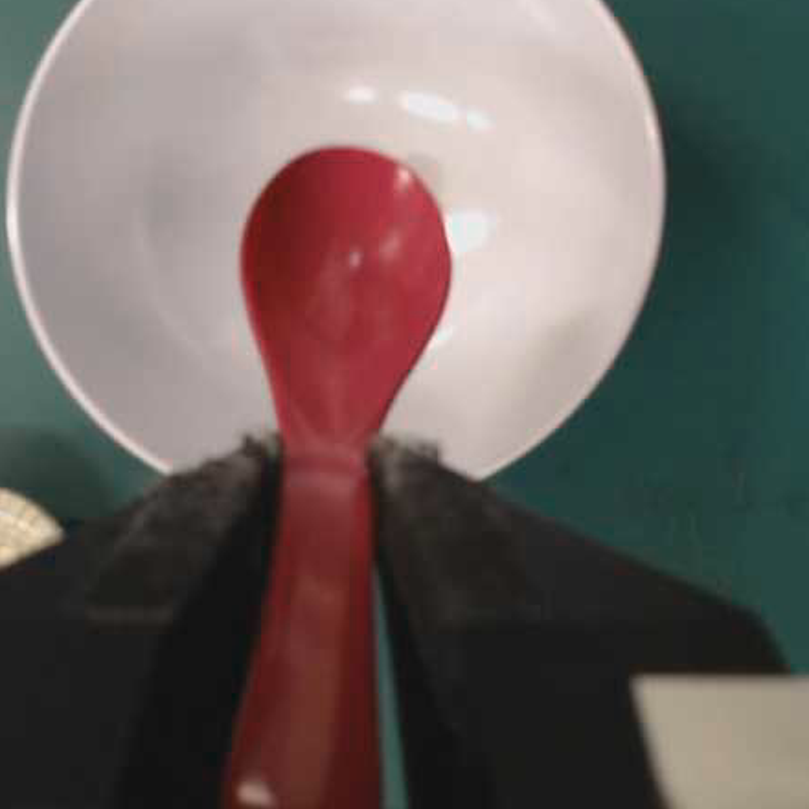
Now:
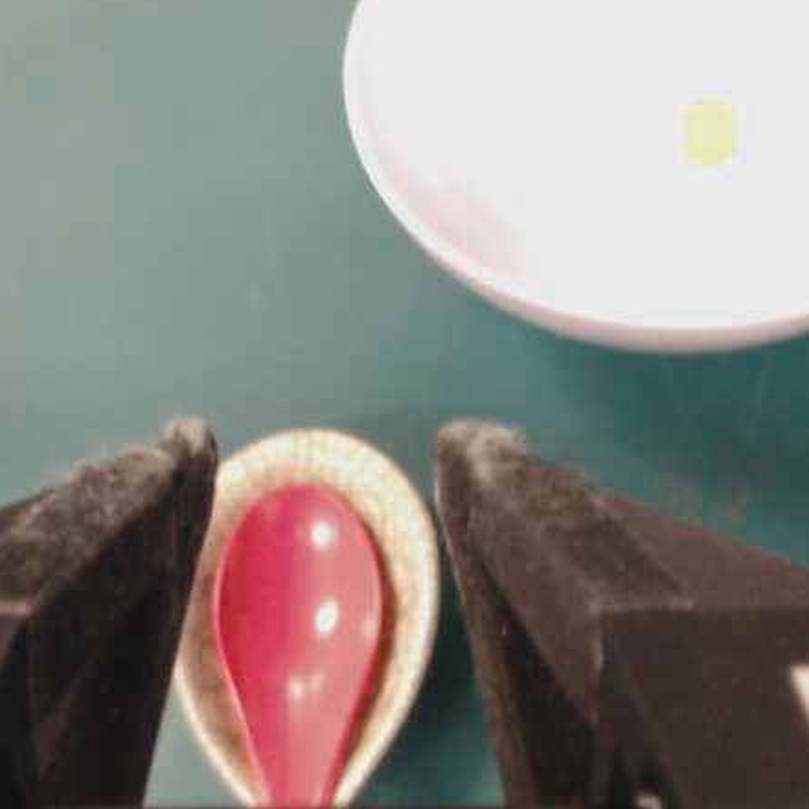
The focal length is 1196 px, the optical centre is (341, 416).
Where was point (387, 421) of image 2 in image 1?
[72, 438]
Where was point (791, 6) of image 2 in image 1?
[485, 71]
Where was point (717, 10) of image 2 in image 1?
[419, 54]
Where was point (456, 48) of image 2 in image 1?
[144, 95]
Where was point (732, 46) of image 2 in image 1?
[430, 91]
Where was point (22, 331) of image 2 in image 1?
out of view
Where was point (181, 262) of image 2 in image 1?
out of view
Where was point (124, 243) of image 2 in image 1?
out of view
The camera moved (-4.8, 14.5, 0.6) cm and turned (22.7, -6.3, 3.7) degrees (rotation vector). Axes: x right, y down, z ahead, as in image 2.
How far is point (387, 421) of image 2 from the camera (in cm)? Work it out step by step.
Match in image 1: (72, 438)
Lens distortion: small
With the camera's turn undone = (72, 438) rotated by (-22.7, 6.3, -3.7) degrees = (209, 952)
Shift in y = 952 - 421 = 531 px
Pixels from centre = 952 - 416 = 536 px
Depth = (focal length * move down - pixels from centre * move ahead) / shift = (1196 * 14.5 - 536 * 0.6) / 531 = (17342 - 321.6) / 531 = 17020.4 / 531 = 32.1 cm
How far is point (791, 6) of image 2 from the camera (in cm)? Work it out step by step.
Match in image 1: (485, 71)
Lens distortion: small
With the camera's turn undone = (485, 71) rotated by (-22.7, 6.3, -3.7) degrees = (608, 540)
Shift in y = 540 - 6 = 534 px
Pixels from centre = 540 - 416 = 124 px
Depth = (focal length * move down - pixels from centre * move ahead) / shift = (1196 * 14.5 - 124 * 0.6) / 534 = (17342 - 74.4) / 534 = 17267.6 / 534 = 32.3 cm
